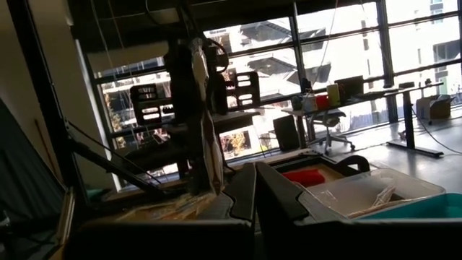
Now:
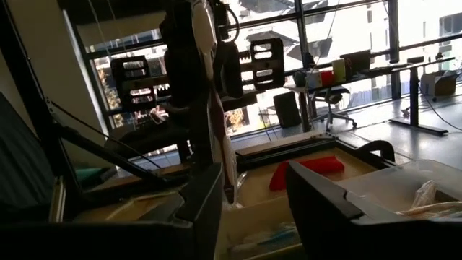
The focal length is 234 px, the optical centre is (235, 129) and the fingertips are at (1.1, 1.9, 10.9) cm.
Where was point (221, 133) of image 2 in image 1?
[210, 139]
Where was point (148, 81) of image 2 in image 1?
[156, 102]
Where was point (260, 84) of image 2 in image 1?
[243, 105]
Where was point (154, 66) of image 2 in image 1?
[159, 90]
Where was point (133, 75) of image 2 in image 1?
[145, 97]
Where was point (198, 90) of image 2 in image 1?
[194, 108]
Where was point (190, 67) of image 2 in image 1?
[187, 92]
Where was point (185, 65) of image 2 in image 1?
[185, 90]
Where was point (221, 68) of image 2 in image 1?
[211, 93]
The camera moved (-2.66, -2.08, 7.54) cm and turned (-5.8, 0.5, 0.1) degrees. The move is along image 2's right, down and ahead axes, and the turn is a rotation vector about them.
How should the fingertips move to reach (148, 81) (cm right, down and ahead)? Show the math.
In image 1: (156, 102)
Lens distortion: small
Without the rotation = (156, 102) rotated by (5.8, -0.5, -0.1) degrees = (152, 78)
Shift in x = 152 - 148 = 4 px, too small to triangulate
Depth by eye: about 24.2 cm
Right of the camera = (x - centre x) * depth / focal length = (148 - 235) * 24.2 / 234 = -9.0 cm
Down from the camera = (y - centre y) * depth / focal length = (81 - 129) * 24.2 / 234 = -5.0 cm
From the fingertips = (right, down, depth) - fingertips = (-9.0, -5.0, 24.2) - (1.1, 1.9, 10.9) = (-10.1, -6.9, 13.3) cm
Between the fingers? no
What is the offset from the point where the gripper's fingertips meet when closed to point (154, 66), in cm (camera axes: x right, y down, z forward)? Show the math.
In image 1: (159, 90)
Lens distortion: small
Without the rotation = (159, 90) rotated by (5.8, -0.5, -0.1) degrees = (155, 65)
Shift in x = 155 - 154 = 1 px, too small to triangulate
Depth by eye: about 24.4 cm
Right of the camera: about -8.6 cm
Down from the camera: about -6.6 cm
From the fingertips = (right, down, depth) - fingertips = (-8.6, -6.6, 24.4) - (1.1, 1.9, 10.9) = (-9.7, -8.5, 13.5) cm
Between the fingers? no
